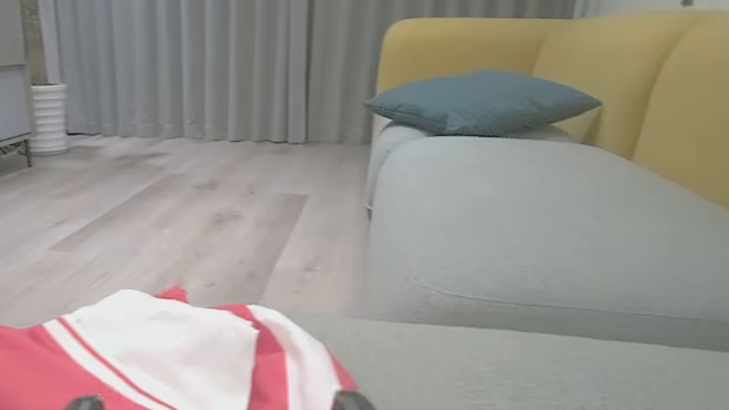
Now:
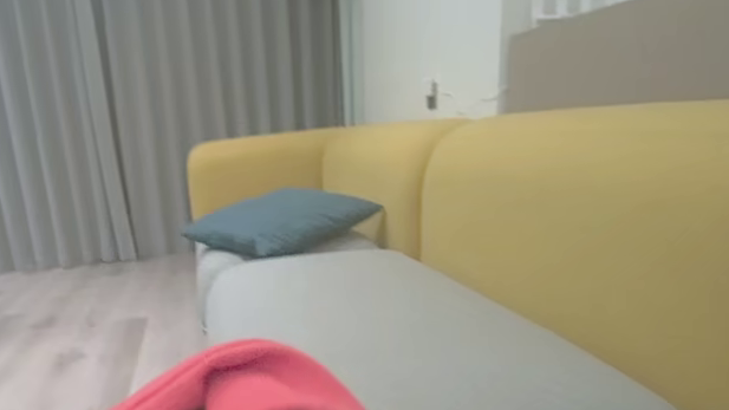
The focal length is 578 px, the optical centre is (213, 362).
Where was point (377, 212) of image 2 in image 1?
[592, 107]
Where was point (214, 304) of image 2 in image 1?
[386, 175]
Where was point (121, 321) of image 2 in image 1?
[281, 195]
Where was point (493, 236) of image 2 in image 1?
[727, 137]
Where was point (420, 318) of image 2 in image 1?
[619, 199]
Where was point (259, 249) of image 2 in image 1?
[449, 125]
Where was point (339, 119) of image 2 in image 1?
[567, 16]
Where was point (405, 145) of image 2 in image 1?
[645, 34]
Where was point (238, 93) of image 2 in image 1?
out of view
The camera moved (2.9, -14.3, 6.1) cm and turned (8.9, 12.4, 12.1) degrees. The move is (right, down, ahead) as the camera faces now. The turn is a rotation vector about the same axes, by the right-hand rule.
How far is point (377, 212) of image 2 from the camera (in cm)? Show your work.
Match in image 1: (592, 107)
Lens distortion: too large to triangulate
Estimated depth ≈ 183.3 cm
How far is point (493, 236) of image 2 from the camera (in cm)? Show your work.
Match in image 1: (727, 137)
Lens distortion: too large to triangulate
Estimated depth ≈ 121.0 cm
